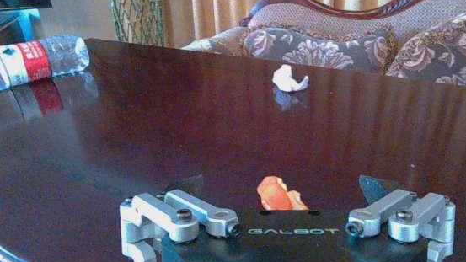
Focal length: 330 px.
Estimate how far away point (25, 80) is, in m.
0.501
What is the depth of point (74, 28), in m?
2.527
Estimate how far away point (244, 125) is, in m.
0.378
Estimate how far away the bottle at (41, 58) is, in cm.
50.4
